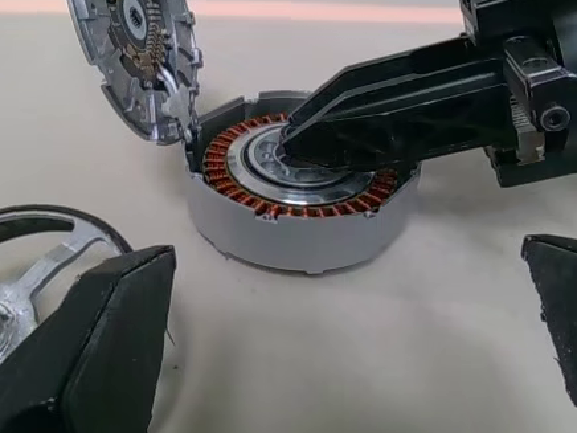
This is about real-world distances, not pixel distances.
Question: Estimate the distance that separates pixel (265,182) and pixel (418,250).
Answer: ~5.9cm

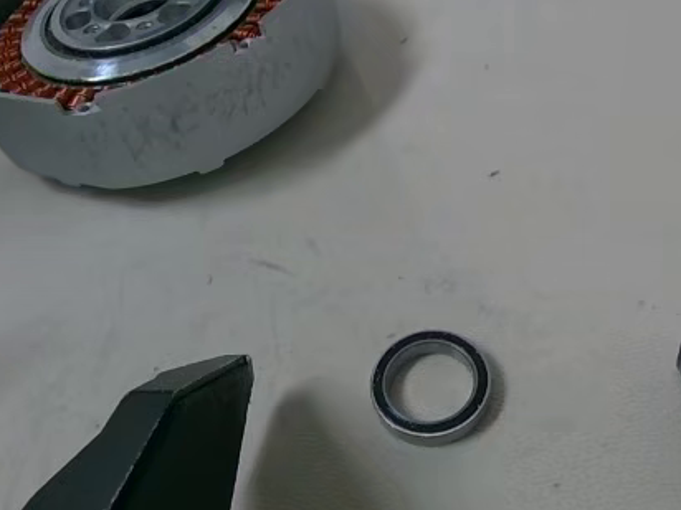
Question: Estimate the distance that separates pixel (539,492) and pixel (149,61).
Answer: ~12.1cm

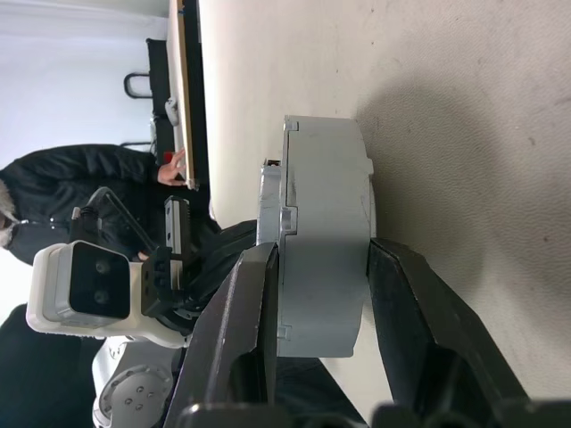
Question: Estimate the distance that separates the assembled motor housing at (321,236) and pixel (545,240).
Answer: ~5.3cm

